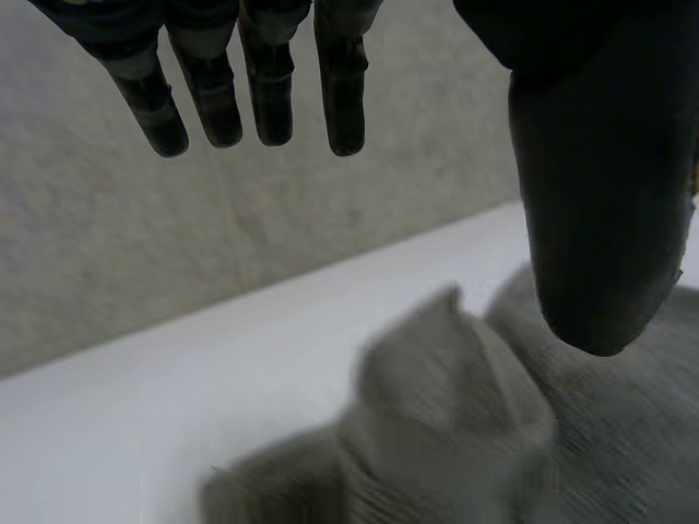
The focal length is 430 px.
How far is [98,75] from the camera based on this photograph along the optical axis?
0.565 meters

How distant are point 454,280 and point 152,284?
432mm

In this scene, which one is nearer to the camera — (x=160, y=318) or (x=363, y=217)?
(x=160, y=318)

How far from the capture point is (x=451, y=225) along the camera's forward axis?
33.20 inches

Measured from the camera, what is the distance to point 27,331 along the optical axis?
22.30 inches

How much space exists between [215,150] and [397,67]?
357mm

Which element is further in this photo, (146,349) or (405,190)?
(405,190)

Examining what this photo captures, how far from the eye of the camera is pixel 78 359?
1.858 ft

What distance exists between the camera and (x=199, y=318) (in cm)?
62.8

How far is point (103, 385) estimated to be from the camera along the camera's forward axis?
463 millimetres

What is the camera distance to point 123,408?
0.402m

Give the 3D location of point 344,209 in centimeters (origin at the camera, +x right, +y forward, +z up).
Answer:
(-1.1, 75.2, 9.9)

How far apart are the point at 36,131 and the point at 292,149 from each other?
34.3cm

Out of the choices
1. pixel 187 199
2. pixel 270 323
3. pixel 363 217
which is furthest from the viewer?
pixel 363 217

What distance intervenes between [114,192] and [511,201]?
75.7cm

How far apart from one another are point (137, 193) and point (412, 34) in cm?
54.4

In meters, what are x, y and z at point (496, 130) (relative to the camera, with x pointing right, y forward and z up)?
(0.301, 0.882, 0.280)

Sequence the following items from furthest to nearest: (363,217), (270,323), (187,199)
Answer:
1. (363,217)
2. (187,199)
3. (270,323)

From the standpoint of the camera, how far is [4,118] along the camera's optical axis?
528 millimetres

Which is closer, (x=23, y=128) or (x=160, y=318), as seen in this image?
(x=23, y=128)

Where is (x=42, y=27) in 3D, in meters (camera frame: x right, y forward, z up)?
(-0.386, 0.532, 0.298)

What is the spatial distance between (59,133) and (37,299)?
0.727 ft

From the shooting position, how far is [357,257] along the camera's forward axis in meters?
0.762
